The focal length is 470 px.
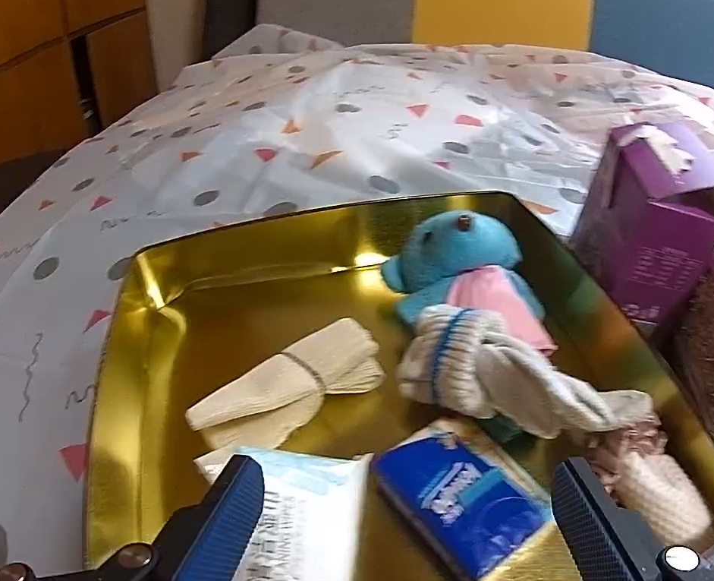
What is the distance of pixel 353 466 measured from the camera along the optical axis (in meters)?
0.195

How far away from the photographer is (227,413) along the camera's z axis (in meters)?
0.212

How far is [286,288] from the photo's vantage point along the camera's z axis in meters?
0.331

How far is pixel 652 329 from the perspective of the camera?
26.0 cm

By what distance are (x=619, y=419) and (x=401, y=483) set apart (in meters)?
0.103

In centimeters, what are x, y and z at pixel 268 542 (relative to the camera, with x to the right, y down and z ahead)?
(-3.6, 9.5, 15.8)

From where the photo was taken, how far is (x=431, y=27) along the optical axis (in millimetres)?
894

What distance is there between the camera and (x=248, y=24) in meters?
1.021

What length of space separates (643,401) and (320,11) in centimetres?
104.3

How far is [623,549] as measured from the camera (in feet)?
0.218

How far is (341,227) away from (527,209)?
0.432 feet

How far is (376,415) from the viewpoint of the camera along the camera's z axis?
0.810 ft

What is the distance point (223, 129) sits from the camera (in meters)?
0.533

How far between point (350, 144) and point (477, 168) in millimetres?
137

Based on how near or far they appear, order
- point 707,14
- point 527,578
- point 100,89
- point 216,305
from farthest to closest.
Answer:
point 100,89 → point 707,14 → point 216,305 → point 527,578

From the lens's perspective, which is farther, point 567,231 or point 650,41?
point 650,41

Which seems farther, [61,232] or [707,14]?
[707,14]

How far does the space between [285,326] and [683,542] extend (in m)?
0.261

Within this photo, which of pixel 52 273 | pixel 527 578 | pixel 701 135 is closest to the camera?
pixel 527 578

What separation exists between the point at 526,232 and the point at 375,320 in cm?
12.4

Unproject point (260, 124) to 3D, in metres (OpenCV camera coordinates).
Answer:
(-0.121, -0.204, 0.542)

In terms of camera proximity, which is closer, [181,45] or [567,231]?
[567,231]

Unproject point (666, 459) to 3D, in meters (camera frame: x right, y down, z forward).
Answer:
(0.151, 0.081, 0.181)
